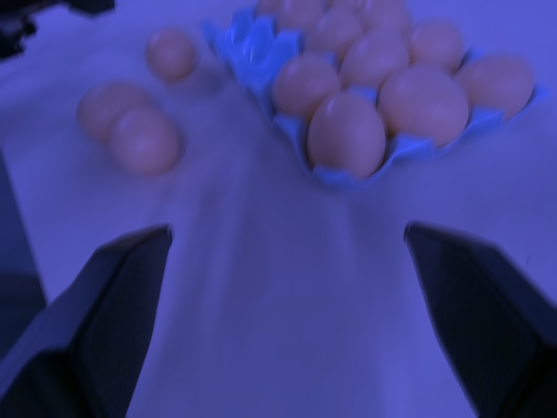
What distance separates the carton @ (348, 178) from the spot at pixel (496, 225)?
3.1 inches.
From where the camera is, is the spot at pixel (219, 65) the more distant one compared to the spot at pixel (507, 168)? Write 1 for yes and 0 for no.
1
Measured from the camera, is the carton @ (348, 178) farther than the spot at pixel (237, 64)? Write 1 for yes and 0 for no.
0
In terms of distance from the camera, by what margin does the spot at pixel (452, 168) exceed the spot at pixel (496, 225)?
1.1 inches.
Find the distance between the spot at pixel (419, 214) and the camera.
7.1 inches.
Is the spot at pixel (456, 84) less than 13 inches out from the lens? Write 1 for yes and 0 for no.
1
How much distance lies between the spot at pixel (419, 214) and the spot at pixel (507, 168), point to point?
2.5 inches.
